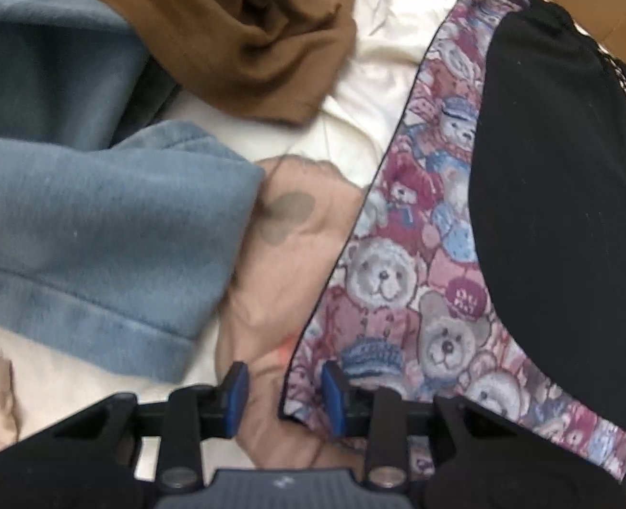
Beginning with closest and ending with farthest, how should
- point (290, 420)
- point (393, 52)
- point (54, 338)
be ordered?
point (54, 338), point (290, 420), point (393, 52)

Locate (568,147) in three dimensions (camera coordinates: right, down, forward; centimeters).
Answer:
(20.1, -8.7, 21.5)

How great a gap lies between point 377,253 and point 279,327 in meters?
0.058

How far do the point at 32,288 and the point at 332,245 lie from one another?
0.443ft

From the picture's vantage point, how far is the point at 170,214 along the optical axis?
0.387ft

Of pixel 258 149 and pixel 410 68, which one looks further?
pixel 410 68

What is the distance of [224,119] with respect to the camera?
6.95 inches

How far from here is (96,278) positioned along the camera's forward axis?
0.382 ft

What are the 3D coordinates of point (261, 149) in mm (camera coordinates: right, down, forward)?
(-26, -55, 178)

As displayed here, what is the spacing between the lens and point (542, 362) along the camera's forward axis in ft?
0.541

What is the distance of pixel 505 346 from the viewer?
16.6cm

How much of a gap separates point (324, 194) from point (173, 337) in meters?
0.100

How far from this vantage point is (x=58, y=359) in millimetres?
126

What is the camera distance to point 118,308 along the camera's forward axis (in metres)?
0.120

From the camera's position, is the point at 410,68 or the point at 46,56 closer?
the point at 46,56

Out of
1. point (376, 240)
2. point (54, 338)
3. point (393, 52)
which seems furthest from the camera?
point (393, 52)

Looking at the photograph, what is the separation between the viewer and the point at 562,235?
194 mm

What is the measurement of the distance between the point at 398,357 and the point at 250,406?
0.071m

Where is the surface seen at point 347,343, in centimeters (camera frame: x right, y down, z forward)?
(1.6, 4.0, 15.7)

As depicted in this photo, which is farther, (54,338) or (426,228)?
(426,228)

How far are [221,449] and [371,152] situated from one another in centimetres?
16.6

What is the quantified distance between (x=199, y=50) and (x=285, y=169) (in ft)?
0.243

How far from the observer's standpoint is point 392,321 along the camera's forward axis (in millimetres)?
163
